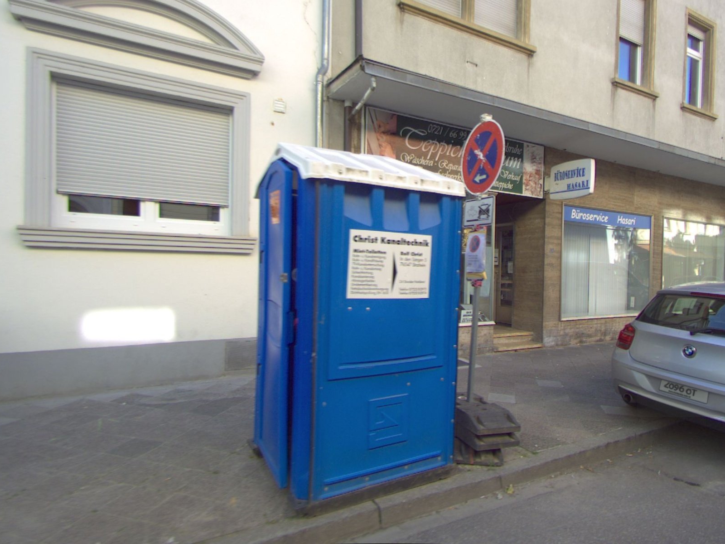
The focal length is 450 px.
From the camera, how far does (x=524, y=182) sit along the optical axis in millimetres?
7601

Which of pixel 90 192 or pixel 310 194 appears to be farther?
pixel 90 192

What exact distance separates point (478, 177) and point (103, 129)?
4.15m

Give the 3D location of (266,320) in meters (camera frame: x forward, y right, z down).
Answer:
(3.30, -0.70, 0.34)

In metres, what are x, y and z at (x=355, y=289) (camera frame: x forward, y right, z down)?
(2.71, -0.04, 0.10)

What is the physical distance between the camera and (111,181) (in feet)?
16.7

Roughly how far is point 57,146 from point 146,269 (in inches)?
58.4

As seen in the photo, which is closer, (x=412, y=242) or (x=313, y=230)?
(x=313, y=230)

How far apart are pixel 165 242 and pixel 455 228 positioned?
352 cm

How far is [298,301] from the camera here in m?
2.68

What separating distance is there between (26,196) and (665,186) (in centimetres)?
1140

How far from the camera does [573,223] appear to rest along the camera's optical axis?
8.99 m

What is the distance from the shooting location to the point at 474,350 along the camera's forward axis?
23.2 feet

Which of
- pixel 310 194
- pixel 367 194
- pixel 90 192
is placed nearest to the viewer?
pixel 310 194

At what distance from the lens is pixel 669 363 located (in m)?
3.77

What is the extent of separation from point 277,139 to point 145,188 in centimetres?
297

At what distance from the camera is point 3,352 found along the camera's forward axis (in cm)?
452

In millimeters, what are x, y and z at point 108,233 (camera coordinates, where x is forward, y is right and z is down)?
(4874, -2666, -384)

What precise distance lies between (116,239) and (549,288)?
268 inches

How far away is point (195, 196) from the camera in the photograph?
18.1 ft

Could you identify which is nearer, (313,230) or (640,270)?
(313,230)

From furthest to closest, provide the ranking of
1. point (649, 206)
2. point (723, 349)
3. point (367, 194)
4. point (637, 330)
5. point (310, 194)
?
point (649, 206) → point (637, 330) → point (723, 349) → point (367, 194) → point (310, 194)

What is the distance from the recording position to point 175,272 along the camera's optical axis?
5.24 m
